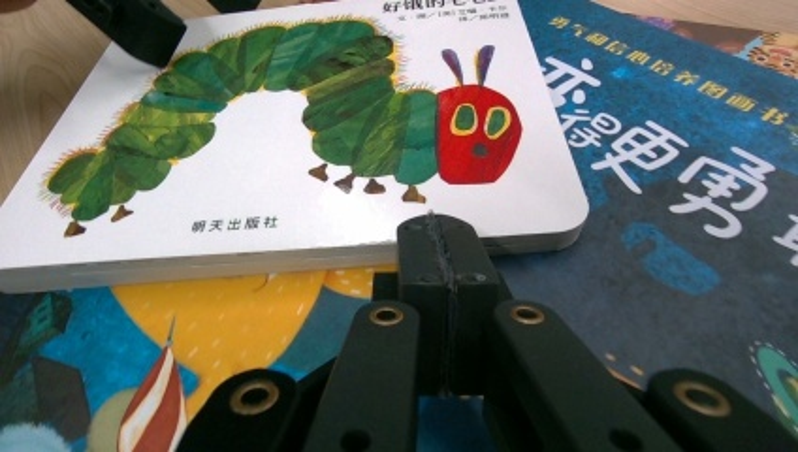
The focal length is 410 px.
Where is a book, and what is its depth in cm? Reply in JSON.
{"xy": [168, 193], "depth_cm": 11.2}
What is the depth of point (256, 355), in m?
0.108
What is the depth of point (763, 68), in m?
0.142
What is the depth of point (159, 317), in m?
0.118
